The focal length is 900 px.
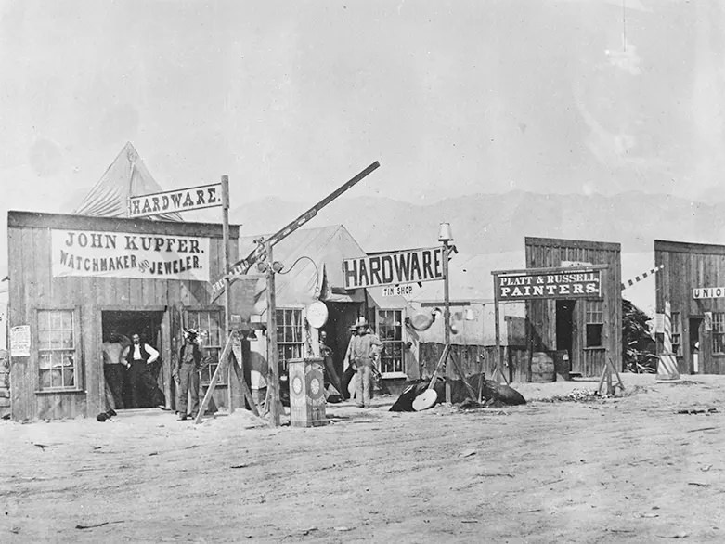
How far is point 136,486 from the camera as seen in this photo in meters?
9.17

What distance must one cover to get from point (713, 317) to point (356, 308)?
15.4 meters

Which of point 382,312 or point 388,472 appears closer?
point 388,472

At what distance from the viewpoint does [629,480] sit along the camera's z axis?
9.34 m

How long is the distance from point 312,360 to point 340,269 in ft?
22.5

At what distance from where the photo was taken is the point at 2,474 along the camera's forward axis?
9.91m

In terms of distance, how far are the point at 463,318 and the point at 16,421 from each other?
1351 centimetres

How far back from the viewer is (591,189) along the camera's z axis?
123ft

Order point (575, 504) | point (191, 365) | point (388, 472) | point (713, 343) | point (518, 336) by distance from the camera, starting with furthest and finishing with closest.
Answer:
point (713, 343)
point (518, 336)
point (191, 365)
point (388, 472)
point (575, 504)

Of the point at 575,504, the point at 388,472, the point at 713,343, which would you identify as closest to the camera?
the point at 575,504

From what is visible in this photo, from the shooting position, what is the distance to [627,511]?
8.04m

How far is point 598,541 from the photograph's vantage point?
23.1ft

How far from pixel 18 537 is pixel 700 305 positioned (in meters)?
27.0

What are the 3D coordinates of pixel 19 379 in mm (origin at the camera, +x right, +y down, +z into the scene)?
(-5691, 1781, 14954)

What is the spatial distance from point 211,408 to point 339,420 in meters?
2.50

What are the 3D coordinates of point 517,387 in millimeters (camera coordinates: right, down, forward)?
(3869, 2885, 22447)

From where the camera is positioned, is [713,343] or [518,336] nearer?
[518,336]

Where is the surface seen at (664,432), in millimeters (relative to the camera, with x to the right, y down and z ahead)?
(4307, 2286, 12837)

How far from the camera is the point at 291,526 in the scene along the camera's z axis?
747cm

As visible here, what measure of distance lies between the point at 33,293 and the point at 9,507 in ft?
24.5

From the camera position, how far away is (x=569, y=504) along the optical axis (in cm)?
829

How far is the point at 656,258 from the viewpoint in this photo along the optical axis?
2922 centimetres
